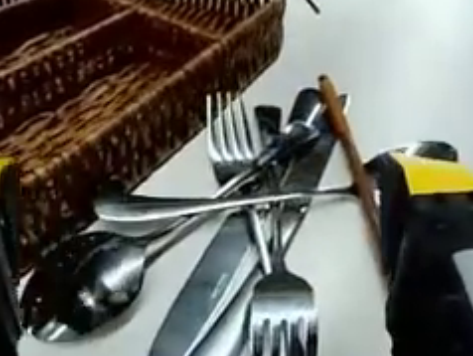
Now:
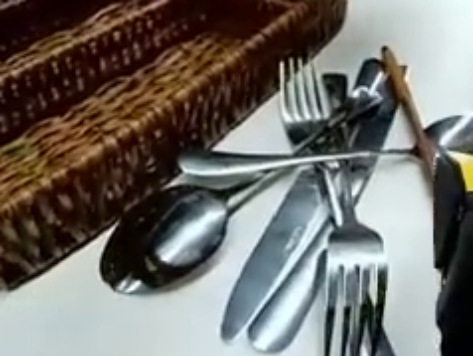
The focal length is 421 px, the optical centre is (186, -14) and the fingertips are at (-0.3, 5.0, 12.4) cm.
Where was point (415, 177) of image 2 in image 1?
[352, 217]
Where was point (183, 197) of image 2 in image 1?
[101, 244]
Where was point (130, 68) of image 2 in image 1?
[52, 104]
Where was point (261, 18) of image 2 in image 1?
[188, 51]
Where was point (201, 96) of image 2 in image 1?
[116, 137]
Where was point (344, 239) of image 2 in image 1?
[271, 291]
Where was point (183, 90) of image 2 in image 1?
[100, 129]
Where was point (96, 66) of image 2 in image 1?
[16, 102]
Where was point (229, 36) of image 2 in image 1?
[157, 69]
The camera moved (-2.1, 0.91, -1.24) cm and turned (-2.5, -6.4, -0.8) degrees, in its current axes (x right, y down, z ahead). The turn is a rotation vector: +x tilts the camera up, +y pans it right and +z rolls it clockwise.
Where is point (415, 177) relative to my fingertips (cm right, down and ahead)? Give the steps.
Same point in image 1: (352, 217)
Lens distortion: too large to triangulate
Estimated depth ≈ 19.2 cm
Right of the camera ≈ 12.7 cm
Down from the camera ≈ 10.6 cm
From the fingertips = (right, down, depth) − fingertips = (12.7, 10.6, 19.2) − (-0.3, 5.0, 12.4) = (13.0, 5.6, 6.8) cm
Between the fingers? no
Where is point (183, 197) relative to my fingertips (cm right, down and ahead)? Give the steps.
Same point in image 1: (101, 244)
Lens distortion: too large to triangulate
Estimated depth ≈ 18.1 cm
Right of the camera ≈ -0.1 cm
Down from the camera ≈ 10.0 cm
From the fingertips = (right, down, depth) − fingertips = (-0.1, 10.0, 18.1) − (-0.3, 5.0, 12.4) = (0.2, 5.0, 5.7) cm
Between the fingers? no
